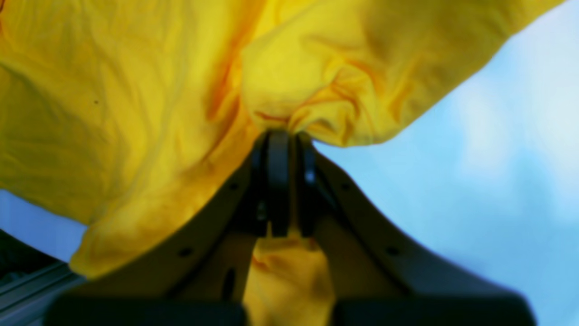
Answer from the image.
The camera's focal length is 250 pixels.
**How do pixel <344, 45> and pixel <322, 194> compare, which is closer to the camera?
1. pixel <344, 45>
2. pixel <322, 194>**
2

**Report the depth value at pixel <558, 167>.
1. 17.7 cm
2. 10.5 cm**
2

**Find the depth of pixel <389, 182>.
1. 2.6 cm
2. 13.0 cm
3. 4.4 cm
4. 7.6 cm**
2

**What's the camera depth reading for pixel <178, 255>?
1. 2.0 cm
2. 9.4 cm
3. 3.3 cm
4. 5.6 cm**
4

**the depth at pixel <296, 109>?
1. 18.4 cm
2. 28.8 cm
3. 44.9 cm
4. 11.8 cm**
4

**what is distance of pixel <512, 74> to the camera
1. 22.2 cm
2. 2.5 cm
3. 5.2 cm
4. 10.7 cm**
4

